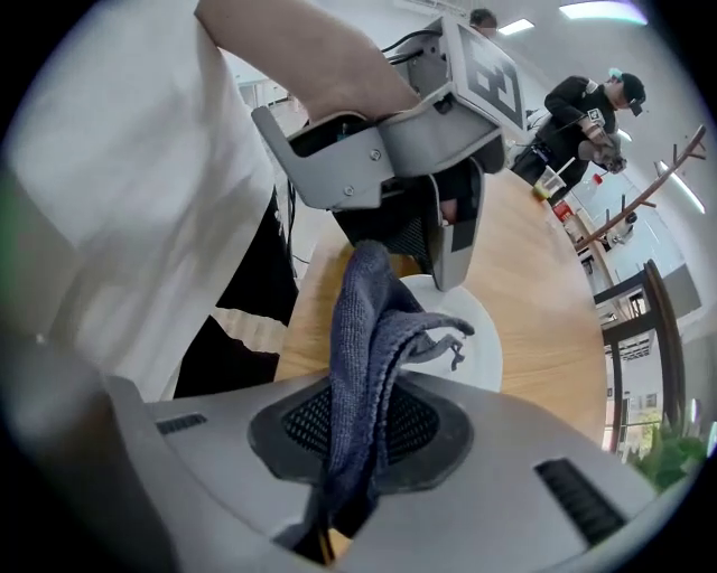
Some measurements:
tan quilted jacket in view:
No.
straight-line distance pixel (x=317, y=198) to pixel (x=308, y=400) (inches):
4
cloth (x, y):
(x=366, y=326)
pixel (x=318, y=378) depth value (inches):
3
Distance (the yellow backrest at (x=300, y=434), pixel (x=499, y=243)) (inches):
No yellow backrest visible.
